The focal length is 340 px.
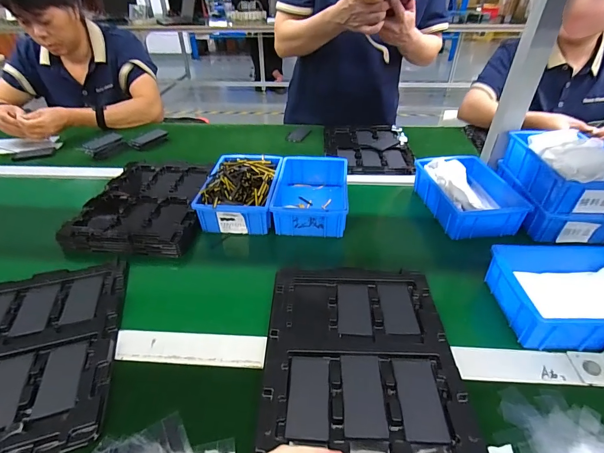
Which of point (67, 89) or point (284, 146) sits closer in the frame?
point (284, 146)

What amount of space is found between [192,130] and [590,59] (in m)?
1.18

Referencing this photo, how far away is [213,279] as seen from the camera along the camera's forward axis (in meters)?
0.68

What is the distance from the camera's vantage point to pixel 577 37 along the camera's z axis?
0.93 meters

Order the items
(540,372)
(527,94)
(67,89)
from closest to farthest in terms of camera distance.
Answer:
(540,372), (527,94), (67,89)

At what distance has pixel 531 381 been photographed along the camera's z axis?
39.4 centimetres

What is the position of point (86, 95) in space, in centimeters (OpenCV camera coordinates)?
(-72.0, -43.5, 112.7)

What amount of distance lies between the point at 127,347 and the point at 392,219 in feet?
2.84

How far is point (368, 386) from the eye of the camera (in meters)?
0.37

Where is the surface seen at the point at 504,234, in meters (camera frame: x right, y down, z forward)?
(0.361, 0.013, 0.602)

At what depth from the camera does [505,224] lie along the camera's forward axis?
23.16 inches

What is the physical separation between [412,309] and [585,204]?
34.8cm

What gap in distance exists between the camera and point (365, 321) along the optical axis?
44.2 centimetres

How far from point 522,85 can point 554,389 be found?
52.3 centimetres

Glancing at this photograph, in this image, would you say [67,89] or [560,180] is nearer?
[560,180]

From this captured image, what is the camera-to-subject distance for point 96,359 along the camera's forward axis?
408 millimetres

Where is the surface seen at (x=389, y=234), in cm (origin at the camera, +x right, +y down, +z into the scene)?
(28.5, 2.8, 110.5)

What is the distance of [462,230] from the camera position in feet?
1.89

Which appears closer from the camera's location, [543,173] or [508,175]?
[543,173]

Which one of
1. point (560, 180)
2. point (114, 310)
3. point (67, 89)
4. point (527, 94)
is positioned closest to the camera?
point (114, 310)

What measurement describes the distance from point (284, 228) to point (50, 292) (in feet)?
1.21

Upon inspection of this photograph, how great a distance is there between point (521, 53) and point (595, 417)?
579 mm

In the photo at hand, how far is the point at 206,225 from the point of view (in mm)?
612
